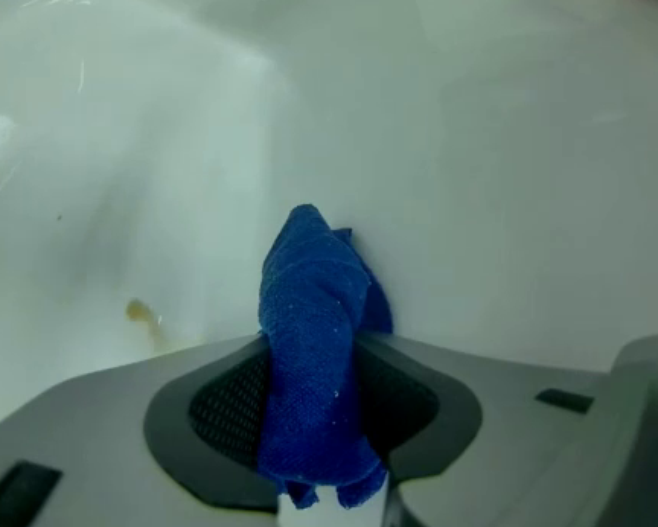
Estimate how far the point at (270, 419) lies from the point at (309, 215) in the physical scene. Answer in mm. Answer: 99 mm.
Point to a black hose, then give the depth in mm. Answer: I can't find the black hose in this picture.
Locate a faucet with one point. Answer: This photo doesn't show any faucet.
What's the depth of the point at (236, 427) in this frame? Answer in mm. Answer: 77 mm.
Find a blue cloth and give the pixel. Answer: (309, 320)
